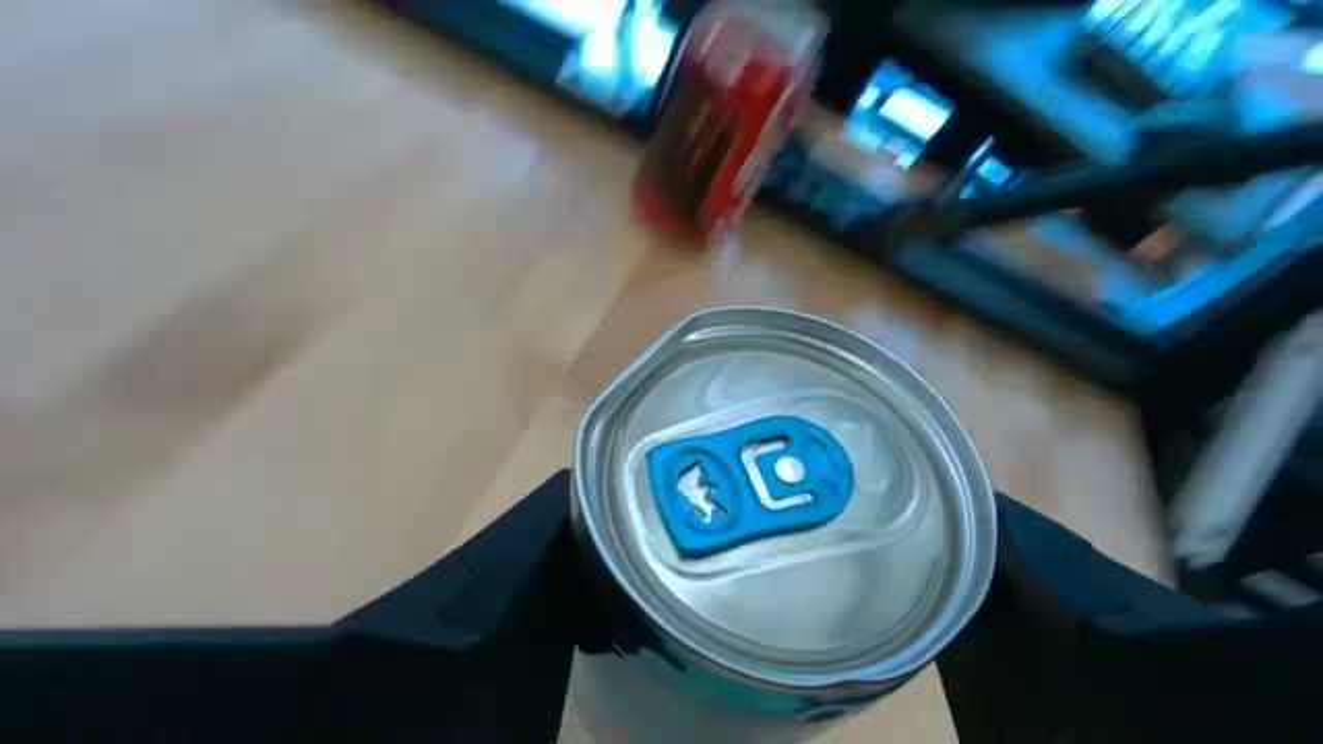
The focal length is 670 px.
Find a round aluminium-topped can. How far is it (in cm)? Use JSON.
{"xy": [788, 509], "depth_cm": 8.3}
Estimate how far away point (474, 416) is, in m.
0.274
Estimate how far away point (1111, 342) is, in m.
0.459
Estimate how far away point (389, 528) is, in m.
0.234
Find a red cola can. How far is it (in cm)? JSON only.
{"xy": [747, 65], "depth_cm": 30.1}
